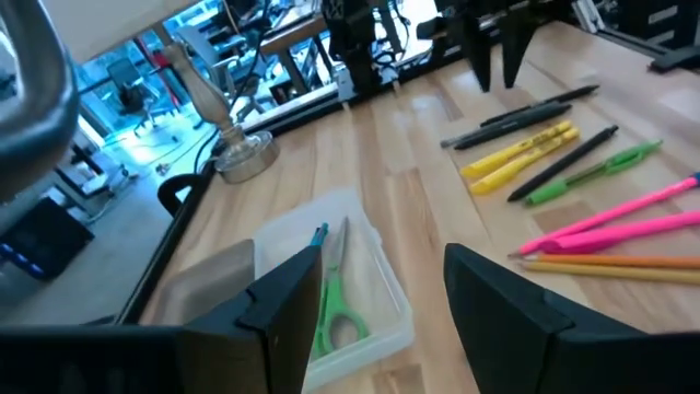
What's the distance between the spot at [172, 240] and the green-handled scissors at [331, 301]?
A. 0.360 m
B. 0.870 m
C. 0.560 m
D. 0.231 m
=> A
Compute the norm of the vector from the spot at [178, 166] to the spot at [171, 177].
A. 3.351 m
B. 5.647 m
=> A
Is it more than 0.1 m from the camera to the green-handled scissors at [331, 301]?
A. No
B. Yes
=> B
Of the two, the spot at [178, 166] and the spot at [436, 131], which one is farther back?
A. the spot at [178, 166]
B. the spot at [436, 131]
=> A
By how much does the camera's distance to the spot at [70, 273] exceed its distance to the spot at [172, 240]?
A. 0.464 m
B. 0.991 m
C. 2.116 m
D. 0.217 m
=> C
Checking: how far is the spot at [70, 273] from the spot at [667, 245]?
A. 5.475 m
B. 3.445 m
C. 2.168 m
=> B
